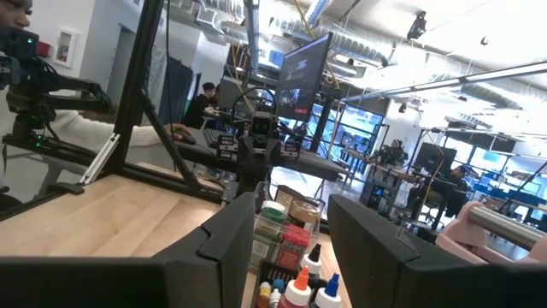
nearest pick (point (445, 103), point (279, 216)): point (279, 216)
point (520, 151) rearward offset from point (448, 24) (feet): 3.7
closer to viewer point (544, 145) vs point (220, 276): point (220, 276)
